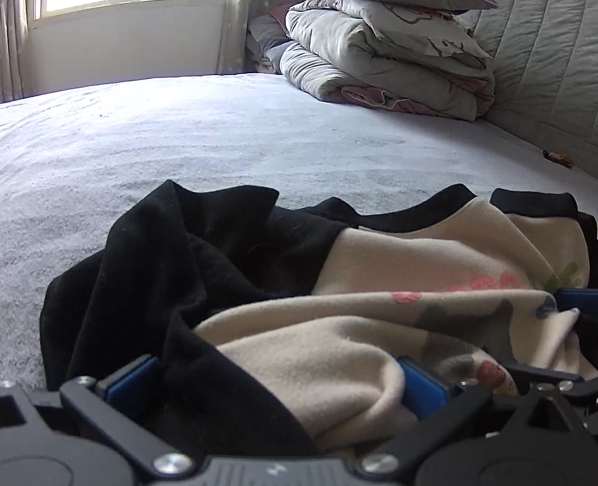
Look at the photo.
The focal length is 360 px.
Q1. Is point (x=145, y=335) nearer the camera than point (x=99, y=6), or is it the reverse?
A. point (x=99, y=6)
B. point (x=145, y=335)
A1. B. point (x=145, y=335)

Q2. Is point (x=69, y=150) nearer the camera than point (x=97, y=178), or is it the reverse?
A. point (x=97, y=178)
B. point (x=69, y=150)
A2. A. point (x=97, y=178)

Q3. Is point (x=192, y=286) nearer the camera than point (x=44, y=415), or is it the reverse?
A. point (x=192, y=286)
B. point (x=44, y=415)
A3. B. point (x=44, y=415)

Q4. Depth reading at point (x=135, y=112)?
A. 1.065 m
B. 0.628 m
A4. B. 0.628 m

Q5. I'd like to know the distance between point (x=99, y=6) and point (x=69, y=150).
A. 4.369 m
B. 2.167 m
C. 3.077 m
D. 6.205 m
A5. B. 2.167 m

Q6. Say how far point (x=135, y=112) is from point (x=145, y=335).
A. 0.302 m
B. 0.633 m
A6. B. 0.633 m

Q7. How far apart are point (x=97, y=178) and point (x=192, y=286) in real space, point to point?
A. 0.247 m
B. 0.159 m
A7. A. 0.247 m

